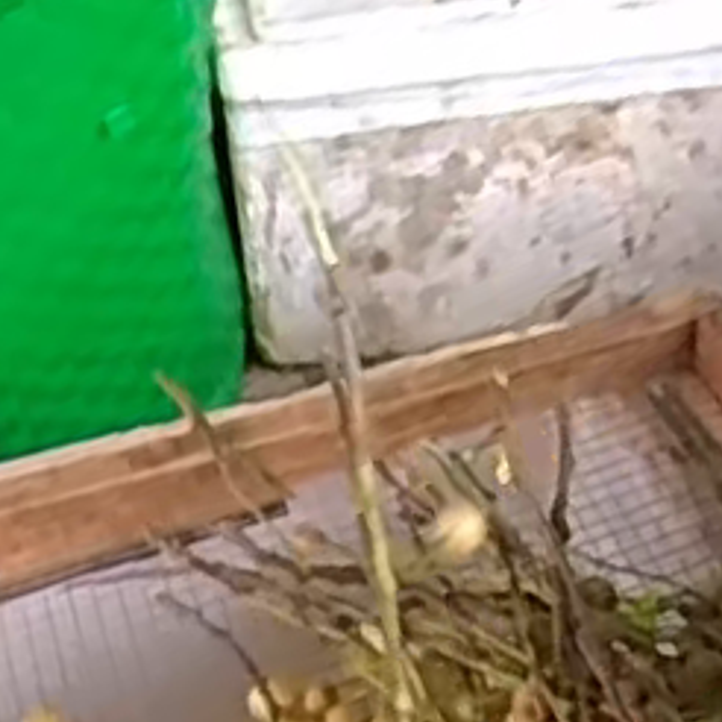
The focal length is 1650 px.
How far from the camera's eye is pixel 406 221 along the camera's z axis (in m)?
1.164

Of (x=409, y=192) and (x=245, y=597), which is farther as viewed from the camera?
(x=409, y=192)

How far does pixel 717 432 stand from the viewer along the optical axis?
2.397 ft

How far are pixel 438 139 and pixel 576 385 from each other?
43.1 cm

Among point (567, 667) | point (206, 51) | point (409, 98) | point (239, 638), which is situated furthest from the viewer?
point (409, 98)

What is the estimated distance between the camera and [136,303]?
3.488ft

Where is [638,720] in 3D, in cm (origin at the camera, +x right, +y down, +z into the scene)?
(8.8, 11.4, 52.5)

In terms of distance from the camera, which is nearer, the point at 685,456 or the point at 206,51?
the point at 685,456

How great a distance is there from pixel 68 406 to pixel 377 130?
10.90 inches

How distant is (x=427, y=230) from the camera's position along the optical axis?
1.162 m

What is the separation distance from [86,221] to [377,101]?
225mm

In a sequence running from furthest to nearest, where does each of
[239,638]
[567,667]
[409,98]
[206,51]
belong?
[409,98] > [206,51] > [239,638] > [567,667]

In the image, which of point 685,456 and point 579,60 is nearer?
point 685,456

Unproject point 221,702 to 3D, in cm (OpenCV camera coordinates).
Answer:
(-5.4, 13.2, 64.1)

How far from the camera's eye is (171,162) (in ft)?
3.306

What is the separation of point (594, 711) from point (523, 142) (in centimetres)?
65.9

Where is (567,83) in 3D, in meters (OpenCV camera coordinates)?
(0.140, -0.187, 1.106)

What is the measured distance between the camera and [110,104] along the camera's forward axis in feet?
3.107

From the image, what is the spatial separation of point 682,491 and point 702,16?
462 mm

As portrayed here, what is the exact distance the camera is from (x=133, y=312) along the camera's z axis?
1065 mm

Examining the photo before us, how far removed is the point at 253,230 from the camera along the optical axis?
115.7 centimetres

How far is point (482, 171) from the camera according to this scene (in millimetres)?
1134

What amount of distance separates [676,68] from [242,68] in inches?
11.63
